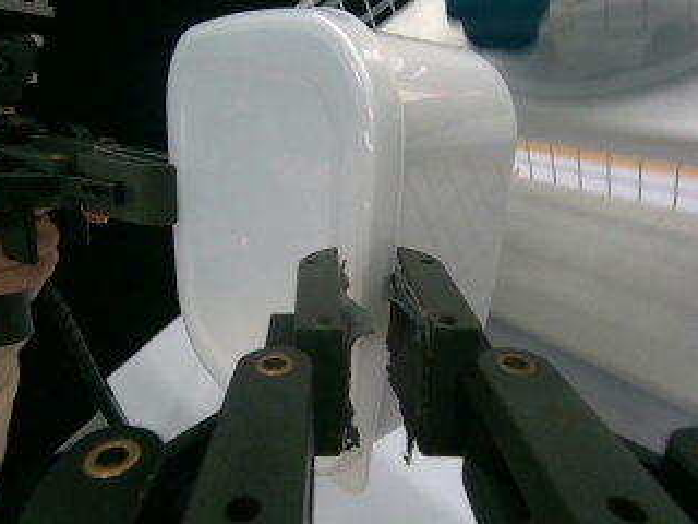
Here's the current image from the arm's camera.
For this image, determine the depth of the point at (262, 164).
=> Maybe 14.3 centimeters.
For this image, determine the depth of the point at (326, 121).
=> Maybe 10.7 centimeters.
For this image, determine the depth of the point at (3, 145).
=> Maybe 19.8 centimeters.
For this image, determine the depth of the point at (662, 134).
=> Maybe 19.8 centimeters.
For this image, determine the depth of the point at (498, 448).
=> Maybe 6.6 centimeters.
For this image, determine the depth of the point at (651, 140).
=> Maybe 20.2 centimeters.
